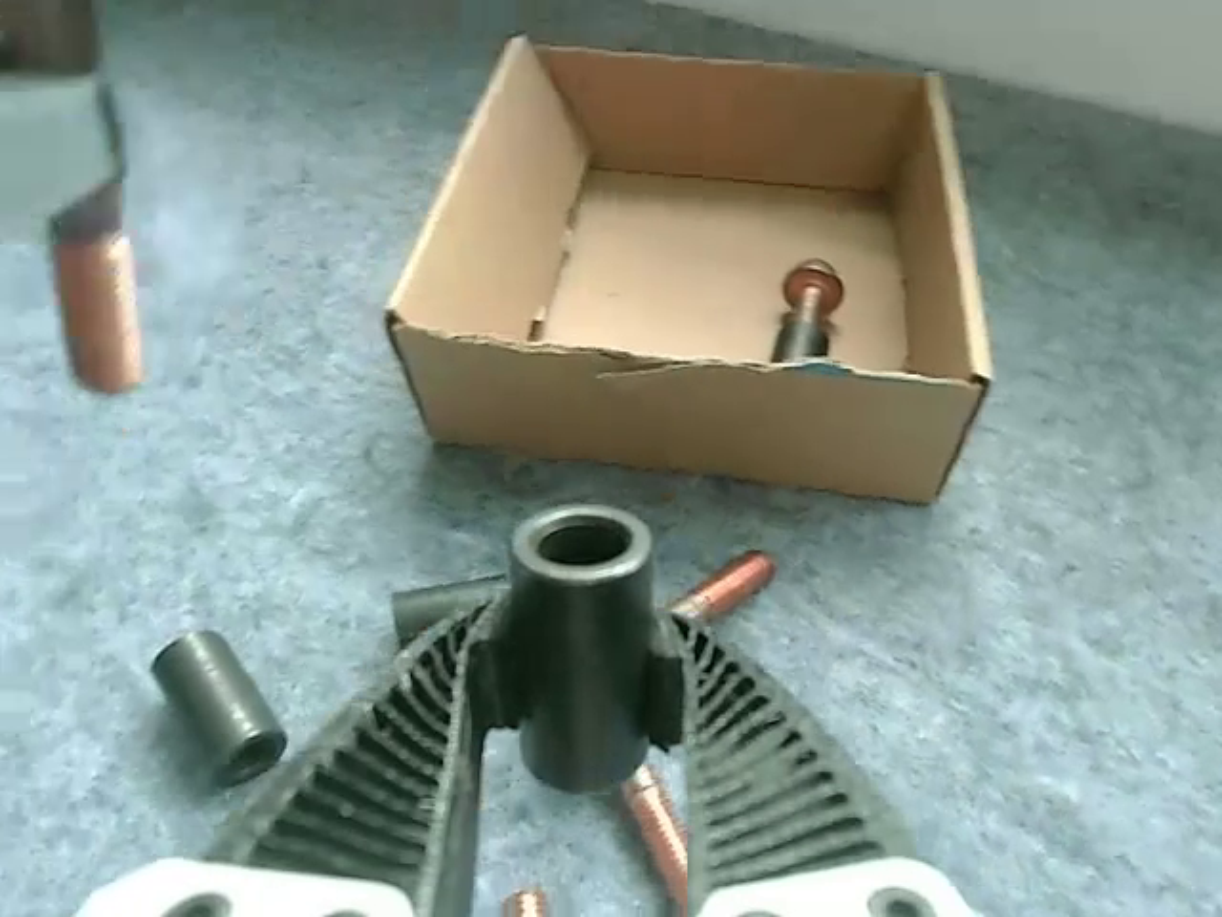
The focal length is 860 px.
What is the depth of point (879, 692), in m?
0.212
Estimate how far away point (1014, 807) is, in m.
0.195
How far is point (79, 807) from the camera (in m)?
0.196
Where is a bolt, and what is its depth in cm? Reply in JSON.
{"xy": [812, 287], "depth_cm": 28.4}
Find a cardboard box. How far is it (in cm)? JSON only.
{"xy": [634, 199], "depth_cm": 34.0}
